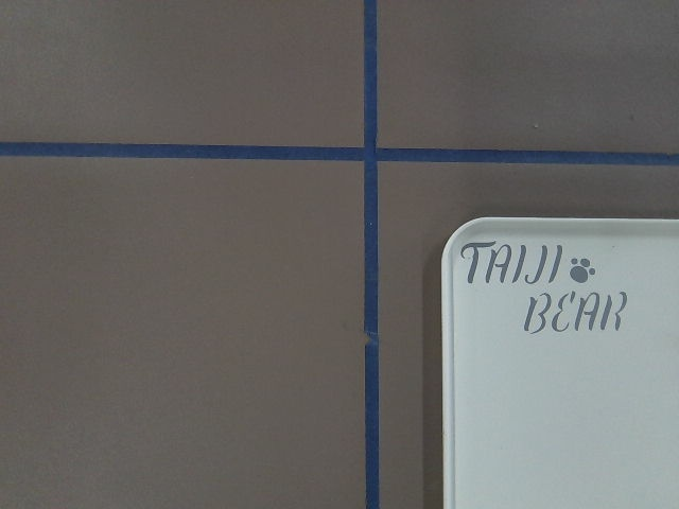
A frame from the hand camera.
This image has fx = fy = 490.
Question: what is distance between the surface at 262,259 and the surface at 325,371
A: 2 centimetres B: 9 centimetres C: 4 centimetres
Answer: B

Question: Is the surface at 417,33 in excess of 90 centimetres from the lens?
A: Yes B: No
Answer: B

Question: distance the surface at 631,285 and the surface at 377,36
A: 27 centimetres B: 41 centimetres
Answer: A

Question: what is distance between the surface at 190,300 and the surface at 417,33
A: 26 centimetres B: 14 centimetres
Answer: A

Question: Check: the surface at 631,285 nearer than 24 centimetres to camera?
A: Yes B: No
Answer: B

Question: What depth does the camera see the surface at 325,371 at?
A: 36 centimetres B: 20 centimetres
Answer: A

